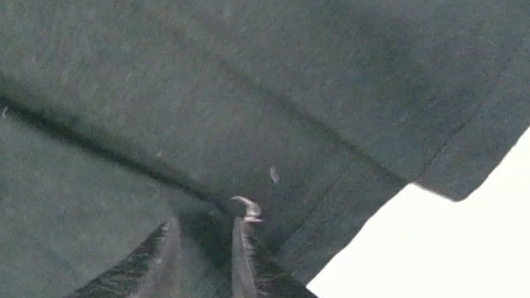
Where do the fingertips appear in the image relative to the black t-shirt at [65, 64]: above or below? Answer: In the image, the fingertips are below the black t-shirt at [65, 64].
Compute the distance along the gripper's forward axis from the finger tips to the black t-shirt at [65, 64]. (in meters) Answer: About 0.025m along the axis.
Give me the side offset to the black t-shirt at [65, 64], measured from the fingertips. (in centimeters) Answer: From here, 3.7cm left.
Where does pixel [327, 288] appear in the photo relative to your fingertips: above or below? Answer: In the photo, pixel [327, 288] is below the fingertips.
